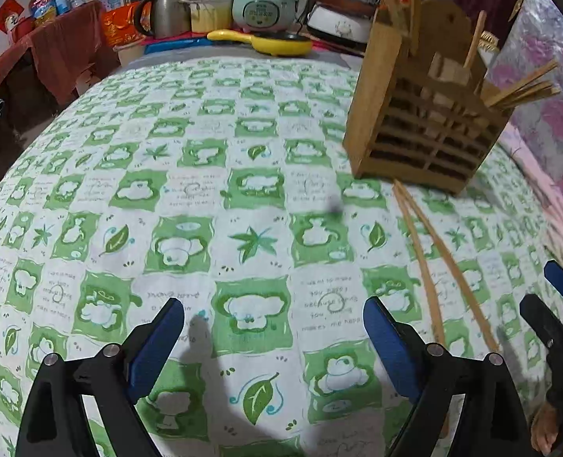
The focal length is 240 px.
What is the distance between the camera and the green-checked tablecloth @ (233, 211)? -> ~16.8 cm
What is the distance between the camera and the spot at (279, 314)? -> ~13.0 cm
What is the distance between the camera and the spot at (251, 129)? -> ~23.4 cm
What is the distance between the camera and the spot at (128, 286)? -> ~12.3 cm
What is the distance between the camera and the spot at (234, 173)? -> ~19.0 cm
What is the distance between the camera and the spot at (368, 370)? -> ~11.5 cm
